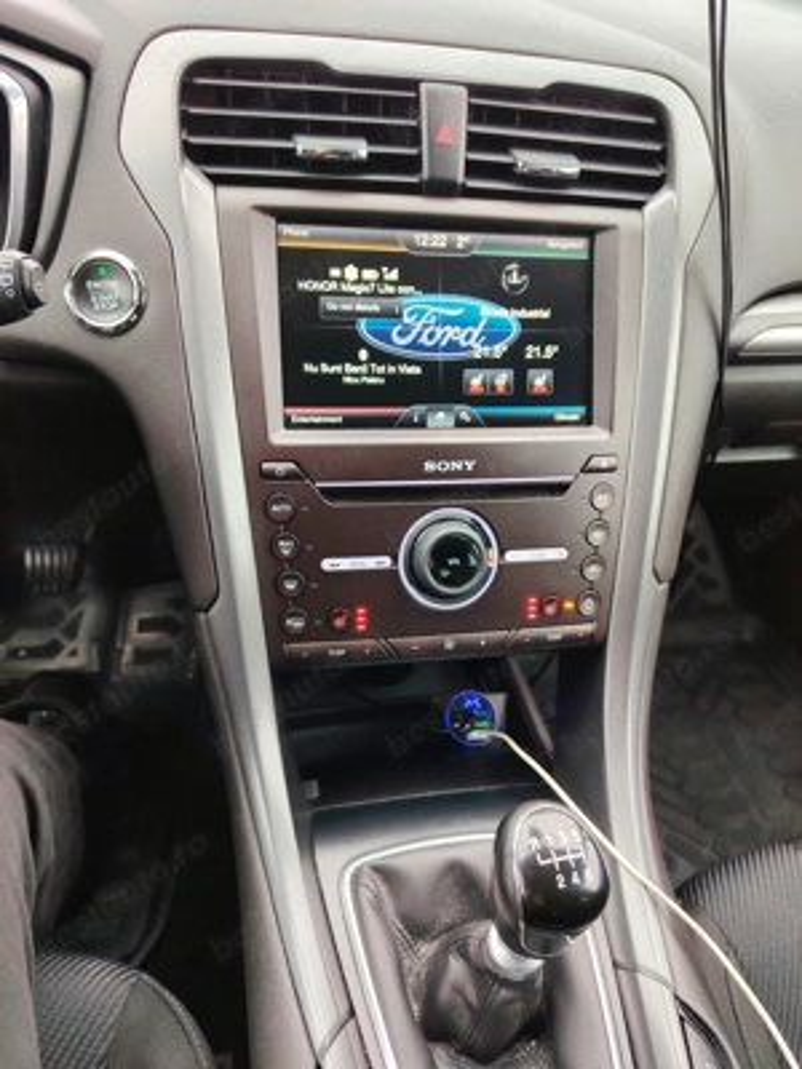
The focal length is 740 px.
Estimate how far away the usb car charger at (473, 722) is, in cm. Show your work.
Opposite edges: (469, 690), (469, 747)
Actual size ~ 3.8 cm
Apparent size = 747 - 690 = 57 px
Distance from the camera = focal length * actual size / apparent size = 740 * 3.8 / 57 = 49.3 cm
